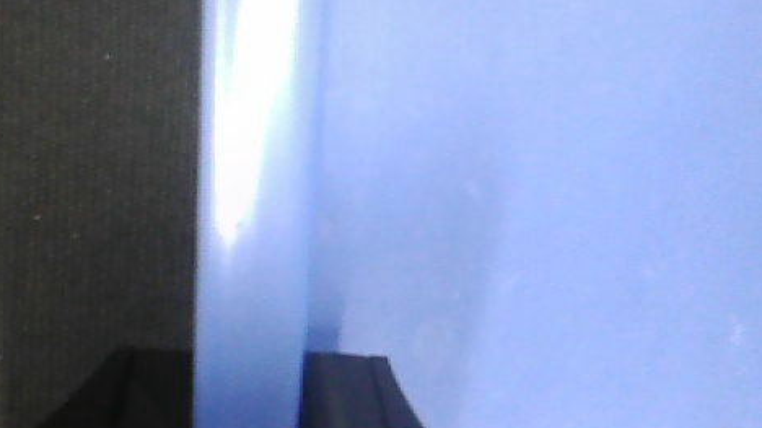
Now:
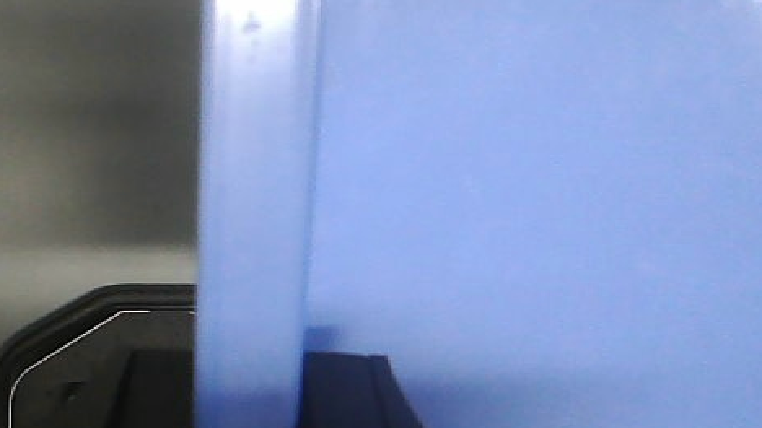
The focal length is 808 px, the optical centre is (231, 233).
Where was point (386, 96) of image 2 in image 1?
[387, 107]
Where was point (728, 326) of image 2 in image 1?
[729, 336]
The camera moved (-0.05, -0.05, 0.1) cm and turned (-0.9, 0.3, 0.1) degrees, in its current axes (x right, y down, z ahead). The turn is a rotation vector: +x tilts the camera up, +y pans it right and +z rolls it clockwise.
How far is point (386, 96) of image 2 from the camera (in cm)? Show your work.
Same point in image 1: (387, 107)
Lens distortion: small
With the camera's turn undone = (387, 107) rotated by (0.9, -0.3, -0.1) degrees = (383, 94)
Disparity in x = 383 - 386 = -3 px, too small to triangulate
Depth: about 12.6 cm
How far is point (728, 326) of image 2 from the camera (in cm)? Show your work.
Same point in image 1: (729, 336)
Lens distortion: small
With the camera's turn undone = (729, 336) rotated by (0.9, -0.3, -0.1) degrees = (722, 322)
Disparity in x = 722 - 728 = -6 px, too small to triangulate
Depth: about 14.2 cm
